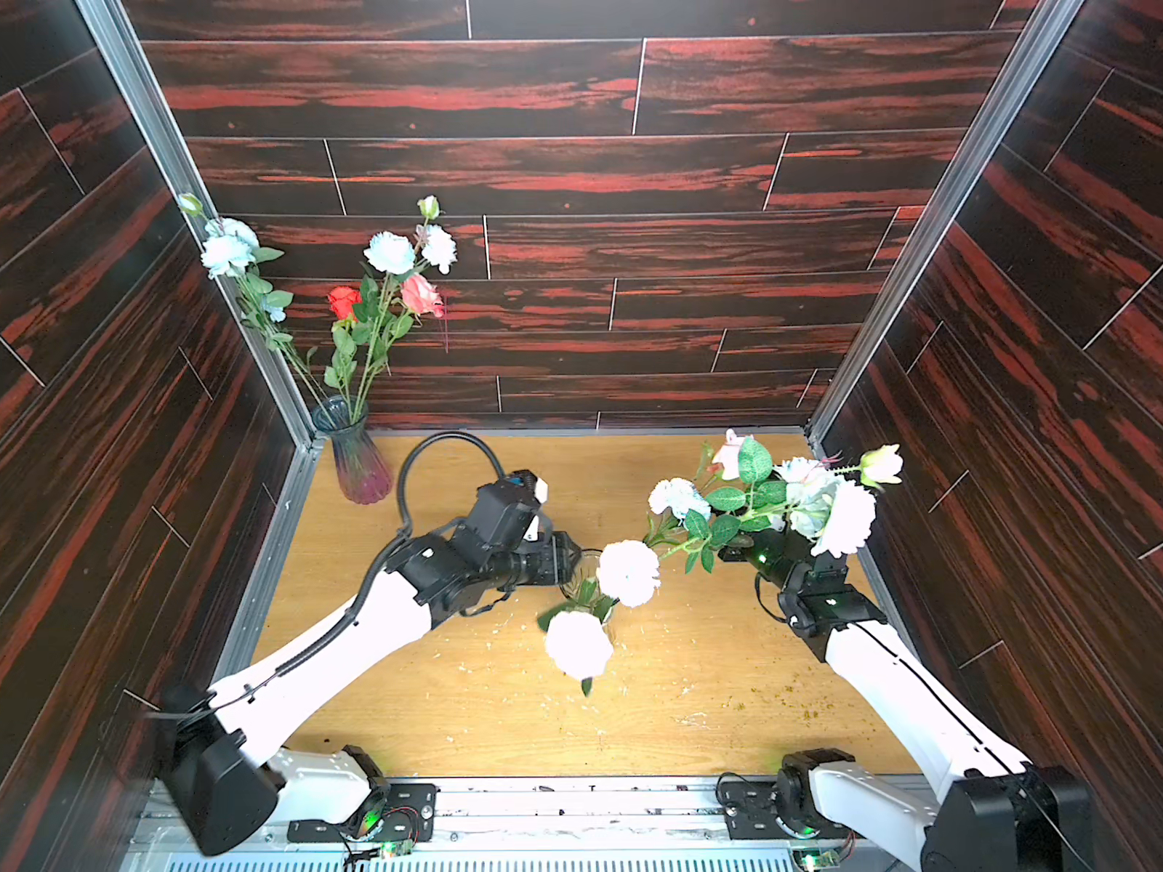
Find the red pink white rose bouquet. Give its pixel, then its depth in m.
(396, 288), 0.858 m
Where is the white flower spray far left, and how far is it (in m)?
(230, 247), 0.807 m
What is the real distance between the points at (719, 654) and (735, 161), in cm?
78.3
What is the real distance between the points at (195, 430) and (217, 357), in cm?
14.7
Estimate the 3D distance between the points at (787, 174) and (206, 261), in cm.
89.7
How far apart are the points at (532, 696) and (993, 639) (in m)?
0.688
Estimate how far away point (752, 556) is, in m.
0.717
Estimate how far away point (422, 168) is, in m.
0.810
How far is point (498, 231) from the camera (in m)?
0.881
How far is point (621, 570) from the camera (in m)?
0.622
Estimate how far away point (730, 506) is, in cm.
58.7
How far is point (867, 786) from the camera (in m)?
0.575
